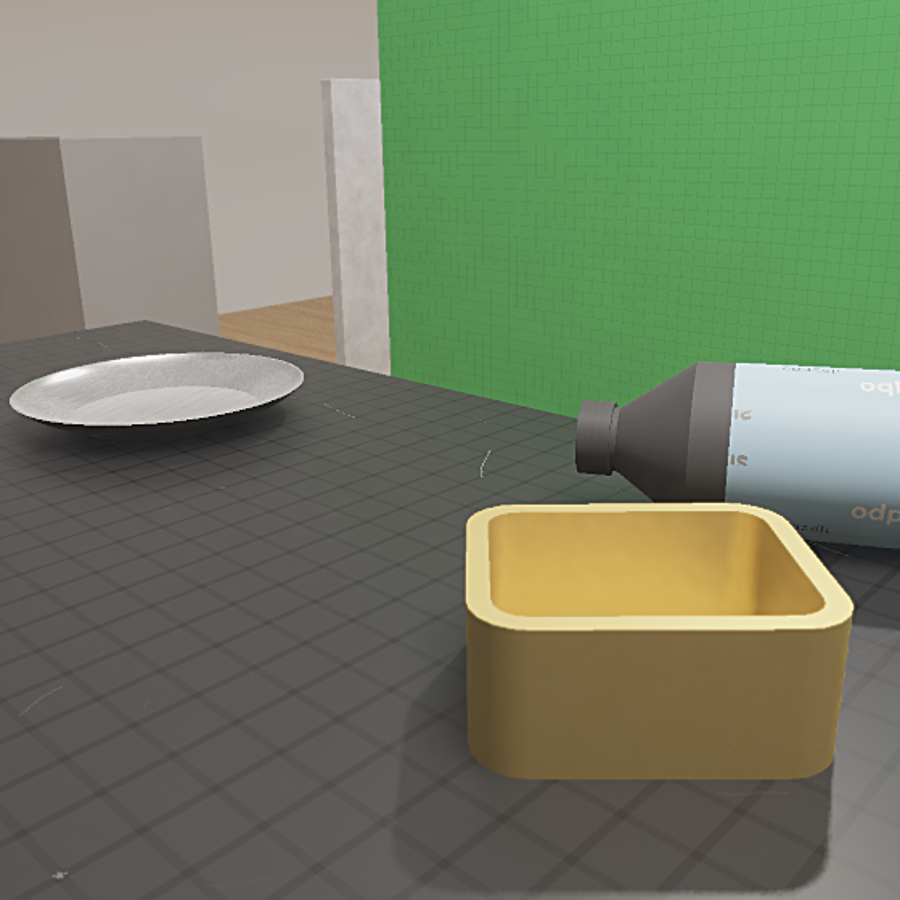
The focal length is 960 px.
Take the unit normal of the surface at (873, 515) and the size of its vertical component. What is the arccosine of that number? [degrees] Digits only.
70
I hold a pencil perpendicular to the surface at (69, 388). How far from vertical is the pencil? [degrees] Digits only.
30
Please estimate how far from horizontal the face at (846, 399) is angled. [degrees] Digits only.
34
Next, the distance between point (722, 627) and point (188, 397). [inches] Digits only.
16.4
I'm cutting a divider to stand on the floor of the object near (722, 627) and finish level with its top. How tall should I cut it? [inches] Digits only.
1.4
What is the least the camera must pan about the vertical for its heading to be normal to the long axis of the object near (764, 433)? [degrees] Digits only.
17
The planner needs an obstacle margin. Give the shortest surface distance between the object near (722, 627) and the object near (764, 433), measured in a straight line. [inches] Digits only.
1.9
